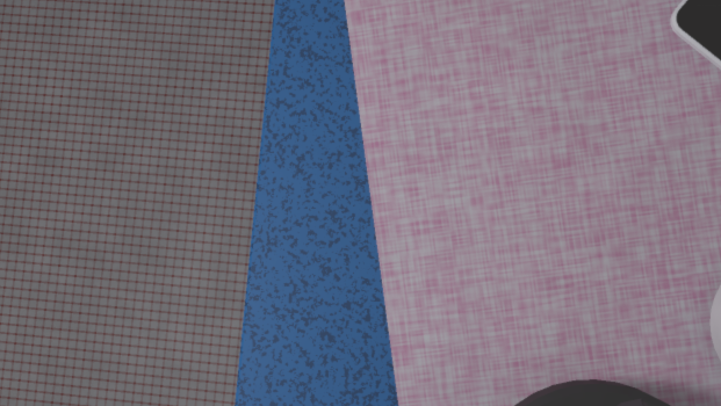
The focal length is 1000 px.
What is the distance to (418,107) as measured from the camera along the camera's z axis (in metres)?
0.614

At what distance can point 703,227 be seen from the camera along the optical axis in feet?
1.947

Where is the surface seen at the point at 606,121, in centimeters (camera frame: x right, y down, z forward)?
(14.7, -4.9, 60.4)

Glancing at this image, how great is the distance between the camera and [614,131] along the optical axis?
0.603 meters

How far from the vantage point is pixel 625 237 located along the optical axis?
0.597m

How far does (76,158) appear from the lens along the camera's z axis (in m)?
1.606

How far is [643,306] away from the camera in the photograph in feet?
1.943

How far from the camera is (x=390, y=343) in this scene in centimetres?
60.2

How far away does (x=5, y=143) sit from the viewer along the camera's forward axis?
1618 millimetres

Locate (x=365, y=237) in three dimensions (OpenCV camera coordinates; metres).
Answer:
(0.003, 0.021, 0.609)

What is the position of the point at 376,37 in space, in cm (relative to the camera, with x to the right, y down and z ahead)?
(1.0, -10.2, 62.0)

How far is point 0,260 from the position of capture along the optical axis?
1601mm
